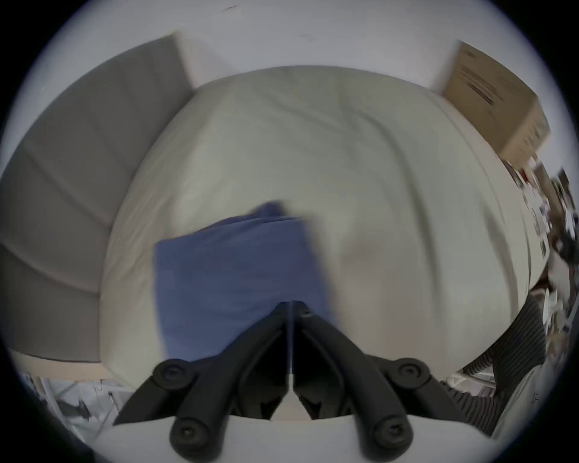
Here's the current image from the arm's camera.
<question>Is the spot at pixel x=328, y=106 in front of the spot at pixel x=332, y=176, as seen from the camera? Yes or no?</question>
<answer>No.</answer>
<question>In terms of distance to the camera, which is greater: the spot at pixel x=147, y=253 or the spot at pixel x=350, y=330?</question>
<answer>The spot at pixel x=147, y=253.</answer>
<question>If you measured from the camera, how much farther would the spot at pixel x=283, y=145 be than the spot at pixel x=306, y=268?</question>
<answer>8.6 cm.</answer>
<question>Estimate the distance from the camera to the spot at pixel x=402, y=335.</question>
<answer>15.4 cm.</answer>
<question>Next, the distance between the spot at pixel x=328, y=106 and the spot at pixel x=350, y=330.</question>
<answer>45.0 cm.</answer>
